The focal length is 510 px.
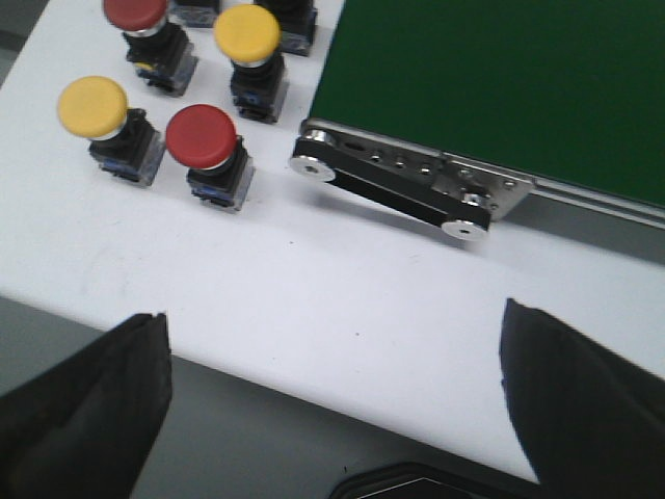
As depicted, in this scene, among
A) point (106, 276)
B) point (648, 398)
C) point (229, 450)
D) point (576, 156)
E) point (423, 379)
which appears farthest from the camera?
point (229, 450)

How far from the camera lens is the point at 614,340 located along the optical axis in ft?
1.033

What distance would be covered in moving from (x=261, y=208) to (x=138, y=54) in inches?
4.94

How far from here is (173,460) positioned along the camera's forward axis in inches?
40.69

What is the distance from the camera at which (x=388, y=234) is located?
33.6cm

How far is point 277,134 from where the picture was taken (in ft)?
1.174

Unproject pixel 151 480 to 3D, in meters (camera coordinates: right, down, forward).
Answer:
(-0.364, 0.507, 1.026)

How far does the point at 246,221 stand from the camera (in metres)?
0.339

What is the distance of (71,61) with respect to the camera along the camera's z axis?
37.5 cm

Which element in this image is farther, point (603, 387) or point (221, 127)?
point (221, 127)

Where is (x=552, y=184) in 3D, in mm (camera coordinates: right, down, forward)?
(117, -22, 273)

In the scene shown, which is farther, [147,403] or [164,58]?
[164,58]

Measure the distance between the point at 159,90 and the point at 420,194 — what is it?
0.679 ft

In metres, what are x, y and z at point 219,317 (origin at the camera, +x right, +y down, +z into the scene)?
(-0.071, 0.057, 0.320)

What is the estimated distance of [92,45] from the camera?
0.380 meters

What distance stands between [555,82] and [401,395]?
0.200 m

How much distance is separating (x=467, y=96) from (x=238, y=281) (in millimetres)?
178

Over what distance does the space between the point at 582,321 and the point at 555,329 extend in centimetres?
25.5

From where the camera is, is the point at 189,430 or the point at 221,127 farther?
the point at 189,430

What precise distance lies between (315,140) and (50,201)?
0.193 m

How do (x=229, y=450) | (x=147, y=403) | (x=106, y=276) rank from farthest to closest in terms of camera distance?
(x=229, y=450)
(x=106, y=276)
(x=147, y=403)

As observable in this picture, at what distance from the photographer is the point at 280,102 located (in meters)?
0.353

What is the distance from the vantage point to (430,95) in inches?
11.25
